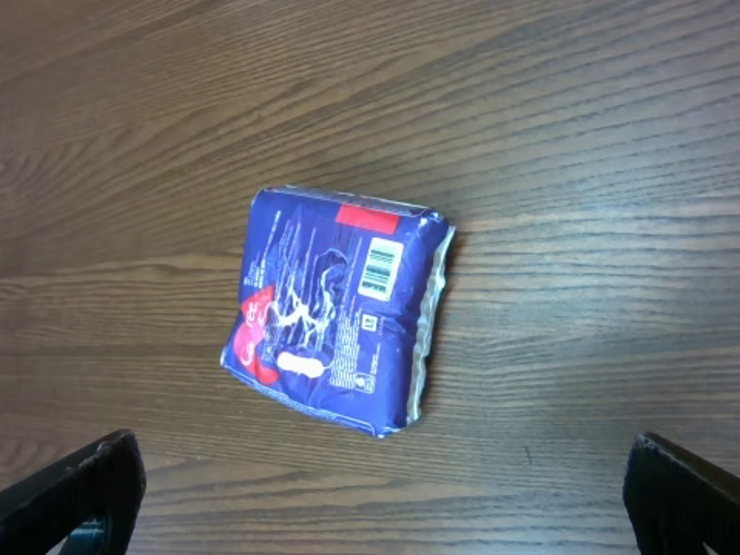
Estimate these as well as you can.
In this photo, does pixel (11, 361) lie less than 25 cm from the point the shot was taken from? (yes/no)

No.

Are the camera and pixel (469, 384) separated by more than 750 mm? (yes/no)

No.

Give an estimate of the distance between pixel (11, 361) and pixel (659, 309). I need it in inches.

23 in.

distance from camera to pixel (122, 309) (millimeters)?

445 mm.

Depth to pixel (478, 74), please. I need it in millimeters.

319 mm.

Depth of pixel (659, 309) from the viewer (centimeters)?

27 cm.

